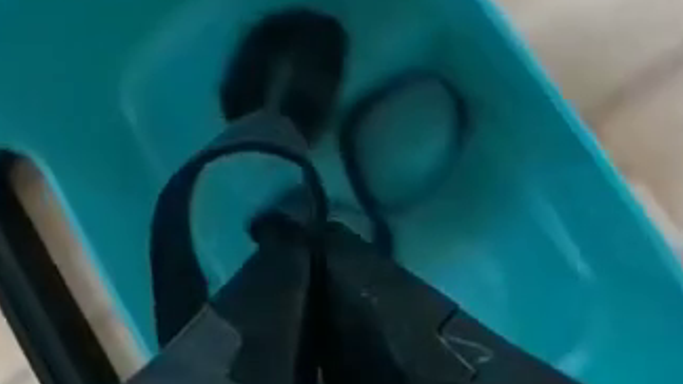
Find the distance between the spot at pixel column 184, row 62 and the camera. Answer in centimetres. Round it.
25cm or so.
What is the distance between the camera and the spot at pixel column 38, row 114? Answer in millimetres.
That's 222mm.
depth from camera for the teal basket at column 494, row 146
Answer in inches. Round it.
Its depth is about 9in.
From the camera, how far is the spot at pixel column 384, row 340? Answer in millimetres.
About 71mm from the camera.
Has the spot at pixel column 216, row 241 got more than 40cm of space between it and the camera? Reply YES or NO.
NO
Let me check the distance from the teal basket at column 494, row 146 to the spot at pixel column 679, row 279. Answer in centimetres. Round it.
roughly 9cm
